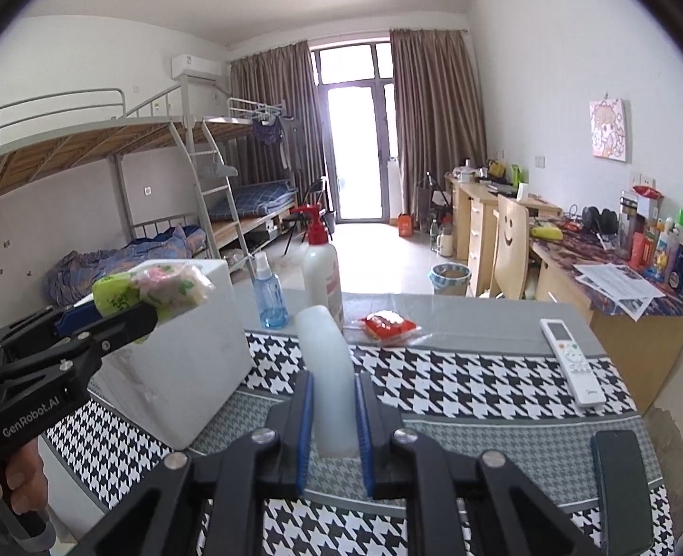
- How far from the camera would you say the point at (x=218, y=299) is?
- 31.7 centimeters
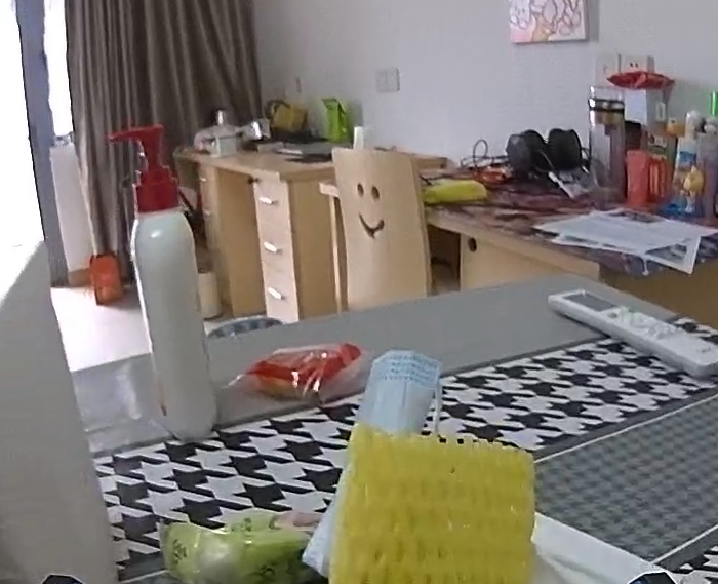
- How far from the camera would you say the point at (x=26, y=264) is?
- 20.8 centimeters
